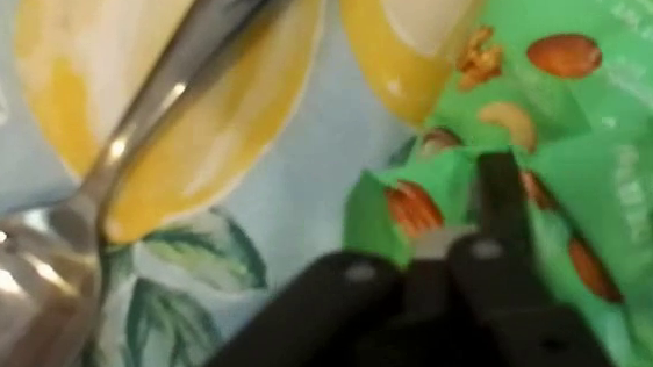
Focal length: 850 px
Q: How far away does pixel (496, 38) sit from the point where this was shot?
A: 161 millimetres
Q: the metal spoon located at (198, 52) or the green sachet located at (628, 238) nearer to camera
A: The green sachet
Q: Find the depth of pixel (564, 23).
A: 154 millimetres
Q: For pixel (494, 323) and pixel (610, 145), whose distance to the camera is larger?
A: Pixel (610, 145)
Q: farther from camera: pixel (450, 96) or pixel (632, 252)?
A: Pixel (450, 96)
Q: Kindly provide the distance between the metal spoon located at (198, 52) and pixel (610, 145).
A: 87 millimetres
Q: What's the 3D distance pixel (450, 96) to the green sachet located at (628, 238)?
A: 46 millimetres
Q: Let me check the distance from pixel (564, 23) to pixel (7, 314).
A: 127 millimetres
